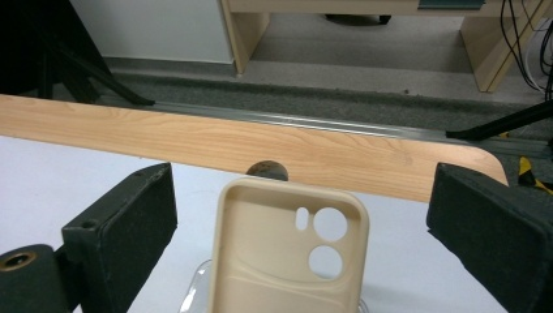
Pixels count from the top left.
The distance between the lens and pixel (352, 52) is 156.3 cm.
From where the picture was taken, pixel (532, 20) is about 100.4 cm away.
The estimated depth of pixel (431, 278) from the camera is 21.9 cm.
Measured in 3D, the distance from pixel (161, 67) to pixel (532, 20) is 166.2 cm.
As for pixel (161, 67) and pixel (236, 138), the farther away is pixel (161, 67).
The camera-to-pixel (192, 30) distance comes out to 136.1 cm.
